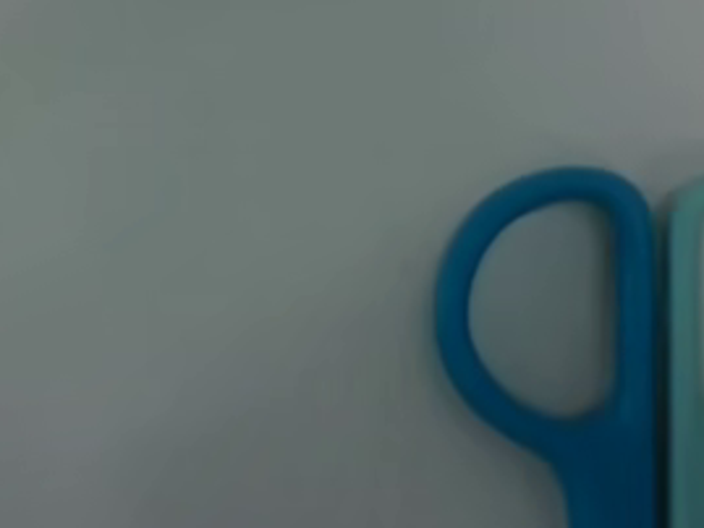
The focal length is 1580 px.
Is the spot at pixel (231,9) nearer than 43 cm to the camera or not? Answer: Yes
Looking at this photo, what's the depth of the spot at pixel (32,189)? Roughly is fine. Answer: Around 20 cm
For this image, determine the depth of the spot at pixel (119,307). Roughly is fine. Answer: Around 20 cm
